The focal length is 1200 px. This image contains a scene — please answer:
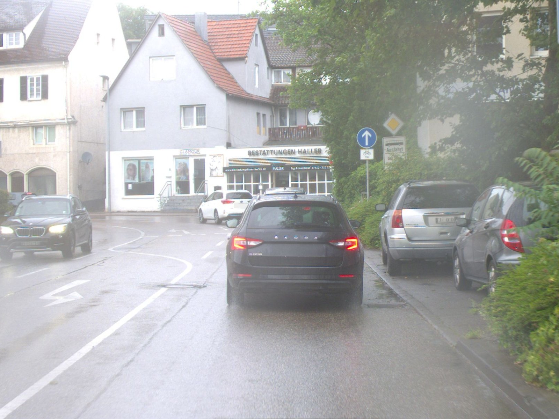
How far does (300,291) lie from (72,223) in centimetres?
1546

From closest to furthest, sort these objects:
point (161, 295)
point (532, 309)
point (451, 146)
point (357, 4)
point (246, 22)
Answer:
point (532, 309) < point (161, 295) < point (357, 4) < point (451, 146) < point (246, 22)

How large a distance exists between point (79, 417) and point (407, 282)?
39.9 ft

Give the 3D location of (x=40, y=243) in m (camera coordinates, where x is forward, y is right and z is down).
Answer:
(28.64, -5.70, 0.80)

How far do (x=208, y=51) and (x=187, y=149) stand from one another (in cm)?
589

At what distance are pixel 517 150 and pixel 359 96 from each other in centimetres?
1790

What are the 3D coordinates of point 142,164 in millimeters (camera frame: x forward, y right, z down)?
(71238, -8172, -2632)

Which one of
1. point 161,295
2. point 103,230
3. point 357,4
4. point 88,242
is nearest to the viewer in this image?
point 161,295

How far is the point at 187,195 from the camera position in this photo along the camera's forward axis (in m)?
69.5

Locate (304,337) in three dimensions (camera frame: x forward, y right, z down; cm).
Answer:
(1241, 26, 132)

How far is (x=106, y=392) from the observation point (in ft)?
29.6

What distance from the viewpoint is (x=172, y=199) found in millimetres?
70320

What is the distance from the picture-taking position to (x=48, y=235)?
28.8m

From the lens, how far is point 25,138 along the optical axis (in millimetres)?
74362

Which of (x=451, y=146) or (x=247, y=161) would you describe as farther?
(x=247, y=161)

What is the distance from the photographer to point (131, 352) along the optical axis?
37.8 ft

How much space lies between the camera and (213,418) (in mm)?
8015

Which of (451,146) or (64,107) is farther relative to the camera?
(64,107)

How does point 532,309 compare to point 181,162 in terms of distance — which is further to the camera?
point 181,162

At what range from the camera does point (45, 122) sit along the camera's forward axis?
73656 mm

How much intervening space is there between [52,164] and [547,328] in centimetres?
6647

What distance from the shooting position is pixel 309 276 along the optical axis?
14.4 metres

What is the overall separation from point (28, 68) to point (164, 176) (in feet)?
37.7
